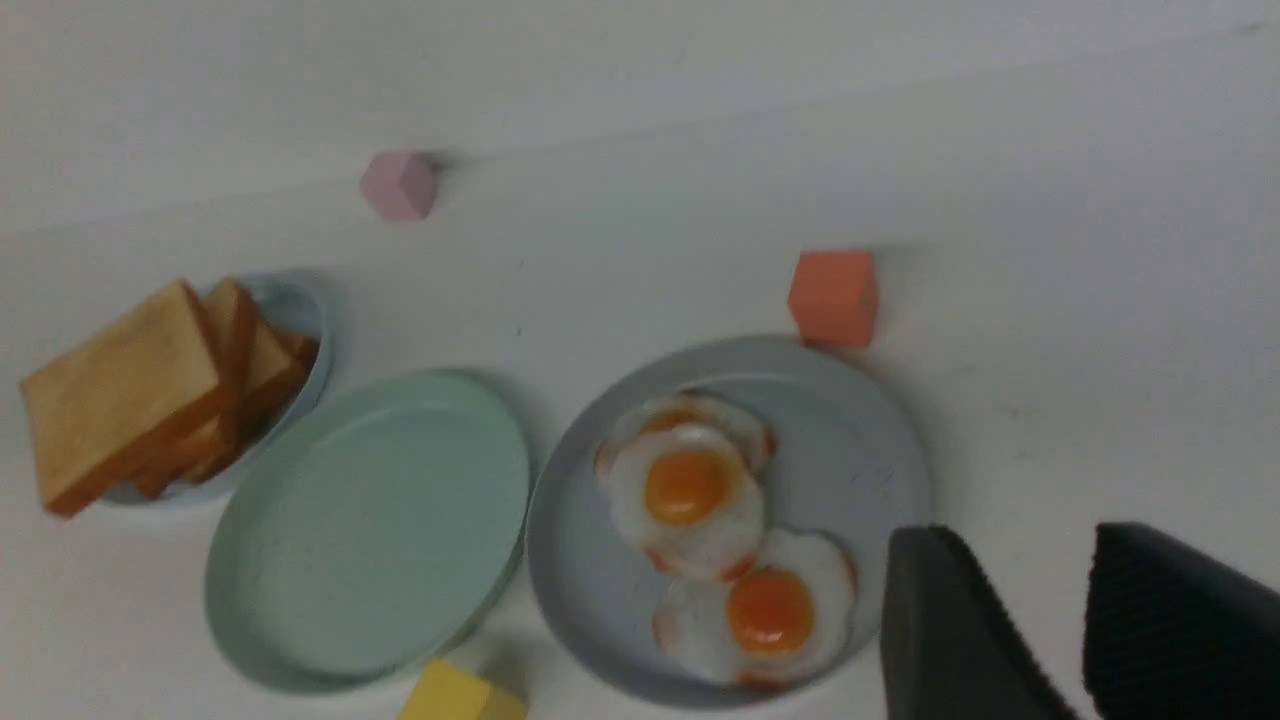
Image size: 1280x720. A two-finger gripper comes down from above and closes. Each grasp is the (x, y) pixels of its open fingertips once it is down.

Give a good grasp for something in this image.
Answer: [[784, 307], [898, 314]]

